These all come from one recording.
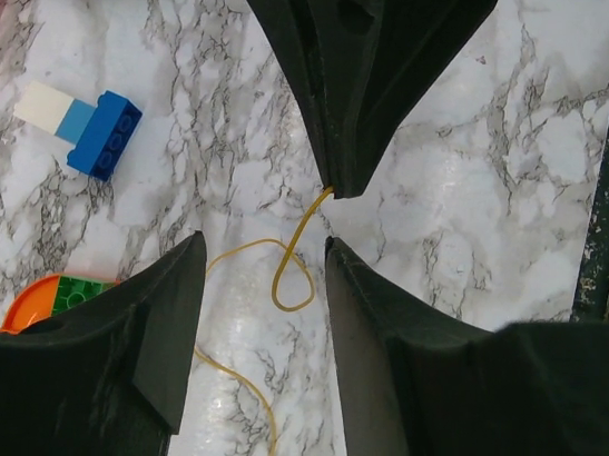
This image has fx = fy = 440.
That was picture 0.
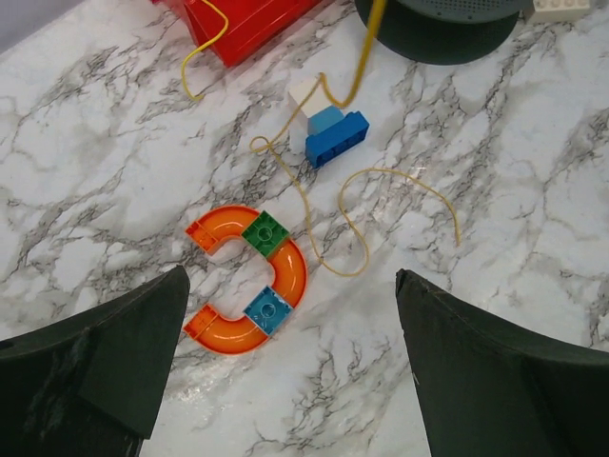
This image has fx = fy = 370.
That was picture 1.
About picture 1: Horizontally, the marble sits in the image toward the left.
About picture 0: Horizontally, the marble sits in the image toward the right.
